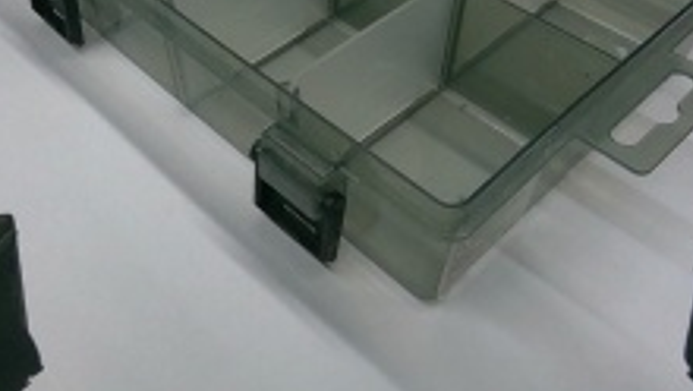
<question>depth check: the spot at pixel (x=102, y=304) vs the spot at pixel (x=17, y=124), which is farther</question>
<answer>spot at pixel (x=17, y=124)</answer>
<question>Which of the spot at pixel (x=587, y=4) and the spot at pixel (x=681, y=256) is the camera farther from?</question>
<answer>spot at pixel (x=587, y=4)</answer>
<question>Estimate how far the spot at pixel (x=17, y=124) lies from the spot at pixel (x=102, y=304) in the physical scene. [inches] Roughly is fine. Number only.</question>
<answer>3</answer>
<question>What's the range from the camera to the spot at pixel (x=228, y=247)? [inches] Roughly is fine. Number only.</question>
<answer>7</answer>
